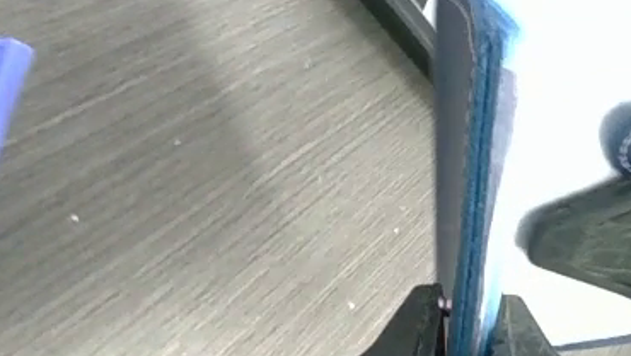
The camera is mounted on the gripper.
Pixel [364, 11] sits 34.2 centimetres from the camera.
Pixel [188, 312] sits 26.4 centimetres from the camera.
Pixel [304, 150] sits 30.8 centimetres from the camera.
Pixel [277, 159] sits 29.9 centimetres from the camera.
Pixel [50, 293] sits 23.5 centimetres from the camera.
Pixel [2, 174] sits 23.0 centimetres from the camera.
